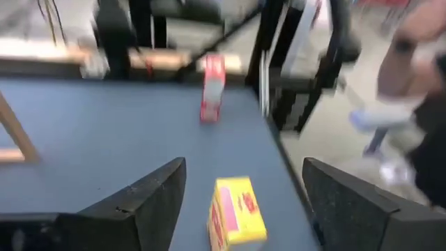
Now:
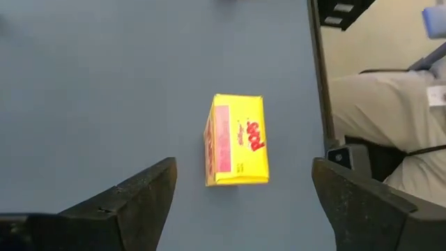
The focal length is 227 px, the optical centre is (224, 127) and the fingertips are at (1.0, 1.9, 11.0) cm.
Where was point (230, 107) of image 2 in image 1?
[229, 186]
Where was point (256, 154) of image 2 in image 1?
[253, 215]
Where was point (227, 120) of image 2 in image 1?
[229, 194]
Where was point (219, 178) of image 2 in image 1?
[230, 236]
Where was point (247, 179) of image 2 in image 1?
[251, 236]
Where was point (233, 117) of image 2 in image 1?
[233, 192]
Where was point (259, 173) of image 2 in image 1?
[259, 229]
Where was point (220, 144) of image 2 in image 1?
[227, 212]
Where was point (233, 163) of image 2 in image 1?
[239, 224]
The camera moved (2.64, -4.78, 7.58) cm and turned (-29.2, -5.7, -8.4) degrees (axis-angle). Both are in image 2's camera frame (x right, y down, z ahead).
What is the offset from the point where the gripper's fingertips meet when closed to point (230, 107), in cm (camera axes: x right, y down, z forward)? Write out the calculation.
Same point in image 1: (229, 186)
Lens distortion: small
With the camera's turn undone = (229, 186) rotated by (29.2, 5.7, 8.4) degrees = (252, 70)
Parallax in y = 70 - 107 = -37 px
Pixels from centre = 70 - 127 = -57 px
Depth = (focal length * move down - pixels from centre * move ahead) / parallax = (227 * (-4.78) - (-57) * 7.58) / (-37) = (-1085.06 - (-432.06)) / (-37) = -653 / (-37) = 17.6 cm
Right of the camera = (x - centre x) * depth / focal length = (230 - 224) * 17.6 / 227 = 0.5 cm
Down from the camera = (y - centre y) * depth / focal length = (107 - 127) * 17.6 / 227 = -1.6 cm
From the fingertips = (right, down, depth) - fingertips = (0.5, -1.6, 17.6) - (1.0, 1.9, 11.0) = (-0.5, -3.5, 6.6) cm
Between the fingers? no
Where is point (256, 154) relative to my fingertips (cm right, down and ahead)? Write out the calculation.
Same point in image 1: (253, 215)
Lens distortion: small
With the camera's turn undone = (253, 215) rotated by (29.2, 5.7, 8.4) degrees = (270, 101)
Parallax in y = 101 - 154 = -53 px
Pixels from centre = 101 - 127 = -26 px
Depth = (focal length * move down - pixels from centre * move ahead) / parallax = (227 * (-4.78) - (-26) * 7.58) / (-53) = (-1085.06 - (-197.08)) / (-53) = -887.98 / (-53) = 16.8 cm
Right of the camera = (x - centre x) * depth / focal length = (256 - 224) * 16.8 / 227 = 2.4 cm
Down from the camera = (y - centre y) * depth / focal length = (154 - 127) * 16.8 / 227 = 2.0 cm
From the fingertips = (right, down, depth) - fingertips = (2.4, 2.0, 16.8) - (1.0, 1.9, 11.0) = (1.4, 0.1, 5.8) cm
Between the fingers? no
